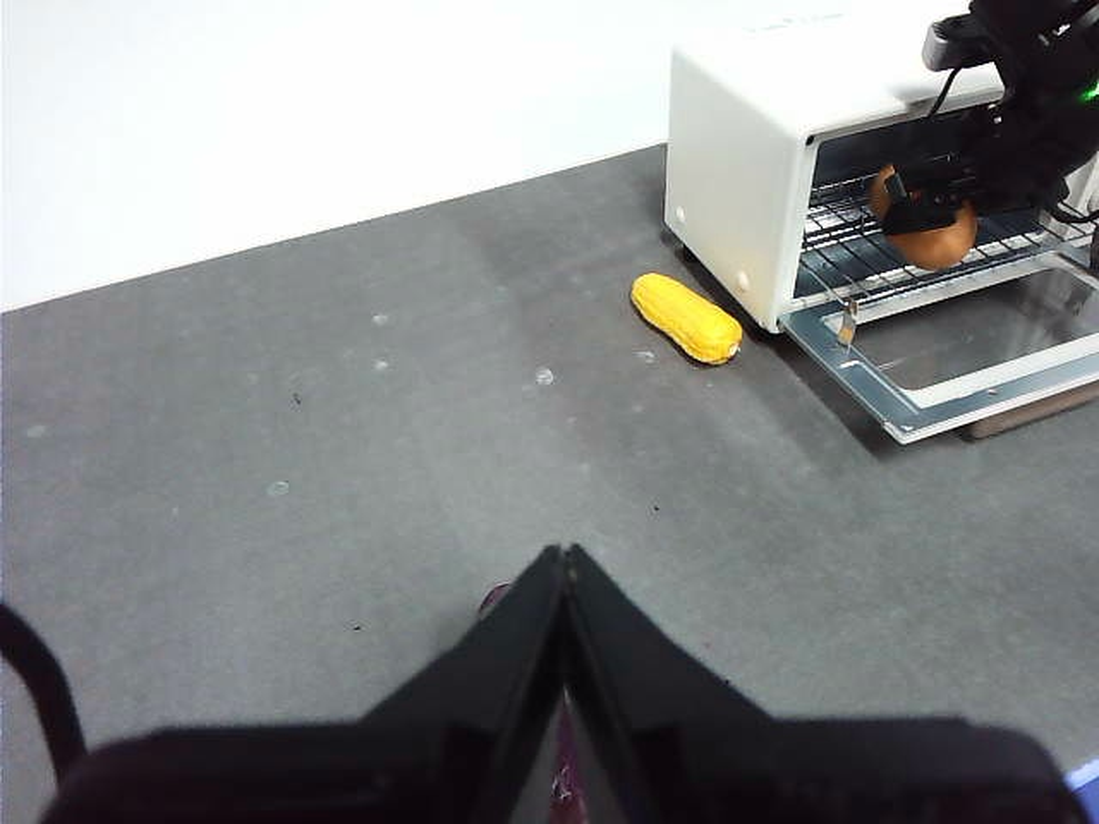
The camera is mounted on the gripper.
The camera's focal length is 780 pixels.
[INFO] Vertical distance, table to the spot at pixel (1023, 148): 185 mm
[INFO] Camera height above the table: 435 mm
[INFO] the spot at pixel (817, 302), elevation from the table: 43 mm
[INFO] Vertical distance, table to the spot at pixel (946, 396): 47 mm
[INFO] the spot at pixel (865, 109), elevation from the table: 202 mm
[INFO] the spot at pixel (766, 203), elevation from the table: 130 mm
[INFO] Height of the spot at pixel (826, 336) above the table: 41 mm
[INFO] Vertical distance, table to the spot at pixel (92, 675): 0 mm
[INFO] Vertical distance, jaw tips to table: 329 mm
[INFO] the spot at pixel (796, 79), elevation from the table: 202 mm
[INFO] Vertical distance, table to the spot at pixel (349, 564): 0 mm
